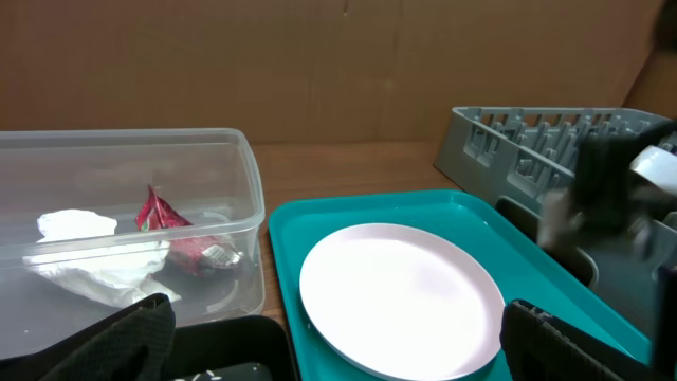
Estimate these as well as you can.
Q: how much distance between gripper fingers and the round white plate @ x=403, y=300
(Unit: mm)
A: 242
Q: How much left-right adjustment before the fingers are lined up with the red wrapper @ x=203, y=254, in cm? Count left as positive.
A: 9.9
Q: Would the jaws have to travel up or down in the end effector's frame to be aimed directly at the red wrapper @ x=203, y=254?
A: down
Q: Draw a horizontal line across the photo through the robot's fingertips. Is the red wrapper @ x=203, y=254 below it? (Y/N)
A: N
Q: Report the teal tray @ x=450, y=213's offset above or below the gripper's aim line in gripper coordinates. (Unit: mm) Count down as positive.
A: 162
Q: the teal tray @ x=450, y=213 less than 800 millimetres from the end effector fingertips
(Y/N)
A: Y
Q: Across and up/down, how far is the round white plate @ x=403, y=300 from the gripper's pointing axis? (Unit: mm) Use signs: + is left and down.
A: -60, 159
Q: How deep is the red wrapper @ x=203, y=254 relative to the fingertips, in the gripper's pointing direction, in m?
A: 0.133
